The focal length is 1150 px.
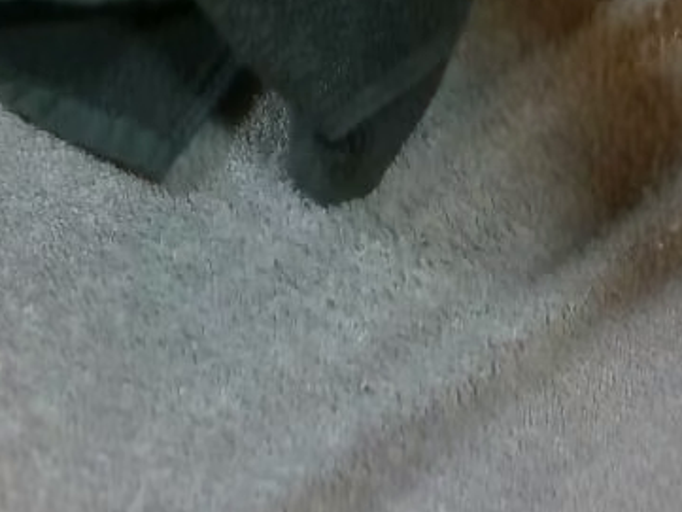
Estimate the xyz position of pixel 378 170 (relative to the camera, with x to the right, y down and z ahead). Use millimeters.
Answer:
(11, -25, 336)

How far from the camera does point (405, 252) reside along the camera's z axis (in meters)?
0.337

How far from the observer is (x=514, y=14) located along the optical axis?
14.92 inches

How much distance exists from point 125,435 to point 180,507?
2.4 cm

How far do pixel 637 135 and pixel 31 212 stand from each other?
0.614 feet

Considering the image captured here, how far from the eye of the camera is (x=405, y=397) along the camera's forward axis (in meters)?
0.318

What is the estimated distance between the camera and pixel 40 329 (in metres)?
0.313

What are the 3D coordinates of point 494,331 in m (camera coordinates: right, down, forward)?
(0.044, 0.022, 0.331)

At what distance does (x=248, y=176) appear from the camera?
0.341m

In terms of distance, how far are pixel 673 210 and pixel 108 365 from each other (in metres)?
0.177

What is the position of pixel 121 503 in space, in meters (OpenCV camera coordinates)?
(-0.056, 0.063, 0.296)

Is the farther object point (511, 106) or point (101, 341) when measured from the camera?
point (511, 106)

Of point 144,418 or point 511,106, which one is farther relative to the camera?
point 511,106

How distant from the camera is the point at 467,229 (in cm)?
34.3

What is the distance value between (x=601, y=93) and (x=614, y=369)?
0.094 m

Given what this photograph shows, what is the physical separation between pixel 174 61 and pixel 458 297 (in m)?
0.110

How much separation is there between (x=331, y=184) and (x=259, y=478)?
3.44 inches

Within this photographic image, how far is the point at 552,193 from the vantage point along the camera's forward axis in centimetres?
35.3

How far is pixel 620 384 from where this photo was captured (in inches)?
12.97

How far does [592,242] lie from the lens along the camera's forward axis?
347 millimetres
